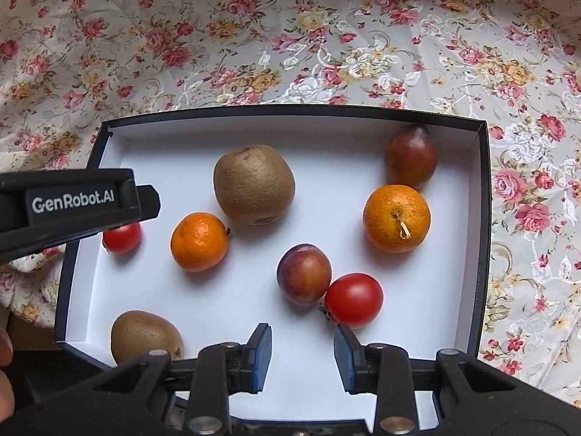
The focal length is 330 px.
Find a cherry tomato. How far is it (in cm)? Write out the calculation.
Position in the image: (354, 299)
Edge pixels: (328, 289), (380, 309)
Span in pixels = √((380 − 328)² + (309 − 289)²) = 56 px
Actual span ≈ 3.3 cm
Distance from the camera = focal length × actual span ÷ span in pixels = 330 × 3.3 ÷ 56 = 19.4 cm
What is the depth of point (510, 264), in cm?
19.0
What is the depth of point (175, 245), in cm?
21.5
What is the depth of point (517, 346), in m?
0.179
